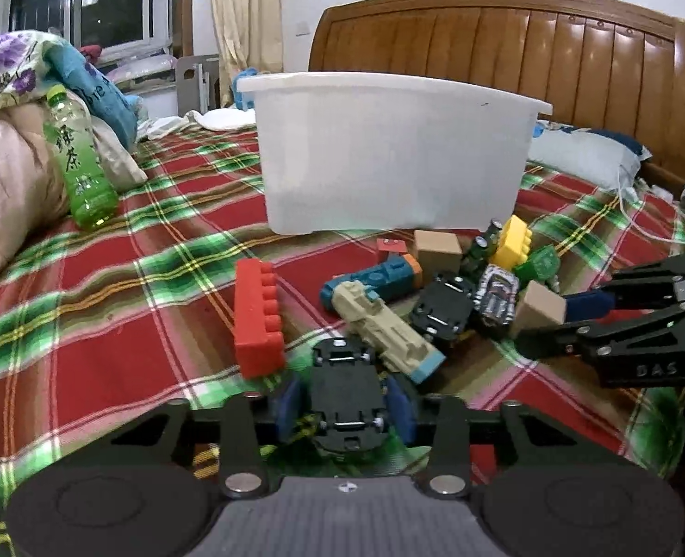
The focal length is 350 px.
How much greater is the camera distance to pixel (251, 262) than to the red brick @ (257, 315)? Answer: 40 millimetres
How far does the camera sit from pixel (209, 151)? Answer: 636 millimetres
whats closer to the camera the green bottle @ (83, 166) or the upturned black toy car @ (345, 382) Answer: The upturned black toy car
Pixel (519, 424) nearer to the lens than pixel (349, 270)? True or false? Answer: True
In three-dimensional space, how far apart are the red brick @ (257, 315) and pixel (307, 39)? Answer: 2073 millimetres
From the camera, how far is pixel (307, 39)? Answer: 1659 millimetres
